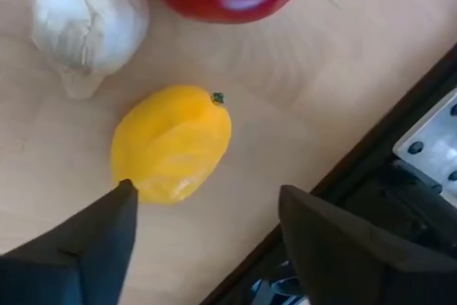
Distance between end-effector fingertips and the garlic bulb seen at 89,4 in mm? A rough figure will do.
The garlic bulb seen at 89,4 lies roughly 79 millimetres from the fingertips.

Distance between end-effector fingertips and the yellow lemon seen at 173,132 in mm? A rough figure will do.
The yellow lemon seen at 173,132 lies roughly 37 millimetres from the fingertips.

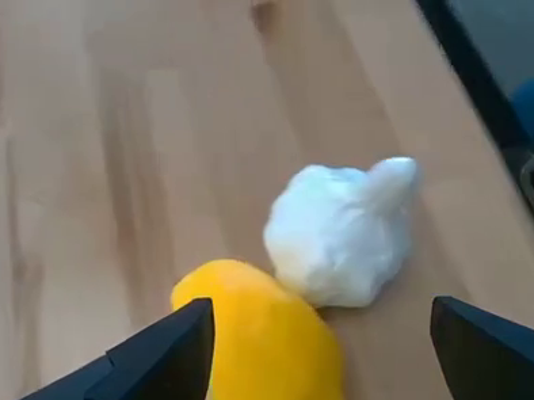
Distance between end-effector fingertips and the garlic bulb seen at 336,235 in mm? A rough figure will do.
The garlic bulb seen at 336,235 lies roughly 47 millimetres from the fingertips.

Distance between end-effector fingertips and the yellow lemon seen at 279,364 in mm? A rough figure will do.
The yellow lemon seen at 279,364 lies roughly 30 millimetres from the fingertips.

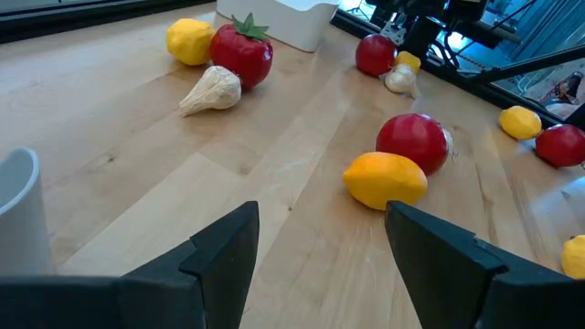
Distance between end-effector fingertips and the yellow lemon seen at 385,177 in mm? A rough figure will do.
The yellow lemon seen at 385,177 lies roughly 146 millimetres from the fingertips.

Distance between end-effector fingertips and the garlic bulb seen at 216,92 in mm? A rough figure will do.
The garlic bulb seen at 216,92 lies roughly 206 millimetres from the fingertips.

